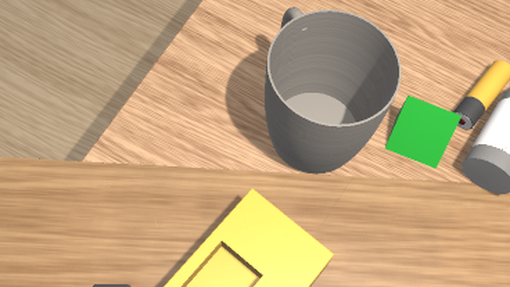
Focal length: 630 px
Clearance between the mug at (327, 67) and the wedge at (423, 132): 0.023 meters
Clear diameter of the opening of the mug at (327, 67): 0.091 meters
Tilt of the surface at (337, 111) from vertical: 89 degrees
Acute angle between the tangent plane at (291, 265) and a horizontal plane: 0 degrees
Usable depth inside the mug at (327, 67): 0.108 meters
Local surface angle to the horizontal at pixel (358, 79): 84 degrees
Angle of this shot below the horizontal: 66 degrees
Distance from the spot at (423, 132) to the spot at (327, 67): 0.096 meters
